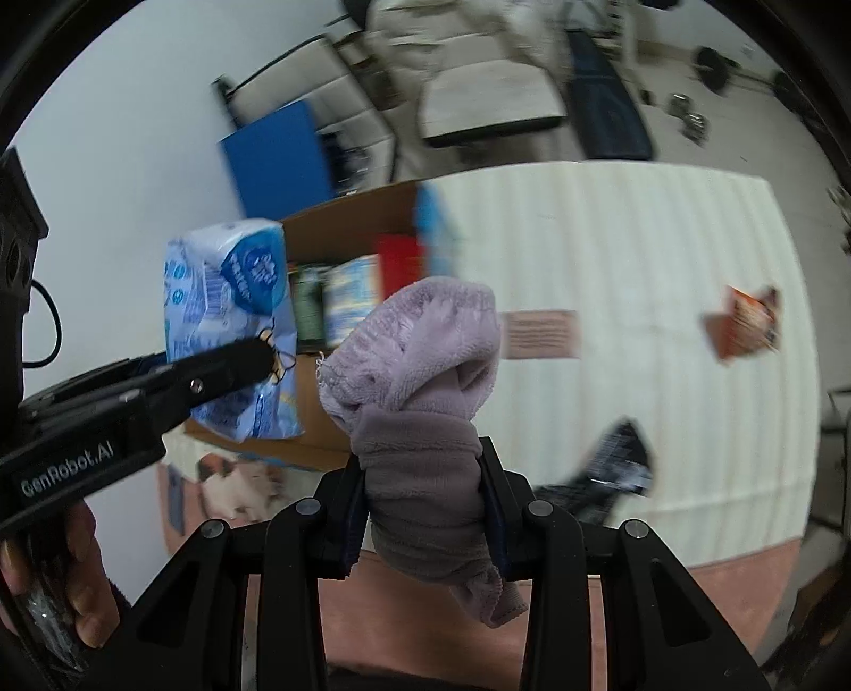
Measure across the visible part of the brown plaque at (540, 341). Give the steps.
Actual size ≈ 4.6 cm
Edge pixels: (540, 310), (541, 359)
Size in pixels = √((541 − 540)² + (359 − 310)²) = 49 px
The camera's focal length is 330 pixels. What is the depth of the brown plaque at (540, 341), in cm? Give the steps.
Distance from the camera = focal length × actual size ÷ size in pixels = 330 × 4.6 ÷ 49 = 31.0 cm
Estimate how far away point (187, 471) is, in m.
0.452
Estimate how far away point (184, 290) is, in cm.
12.1
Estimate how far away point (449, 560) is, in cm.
8.8
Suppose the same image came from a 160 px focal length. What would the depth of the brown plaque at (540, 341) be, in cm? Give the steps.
Distance from the camera = focal length × actual size ÷ size in pixels = 160 × 4.6 ÷ 49 = 15.0 cm
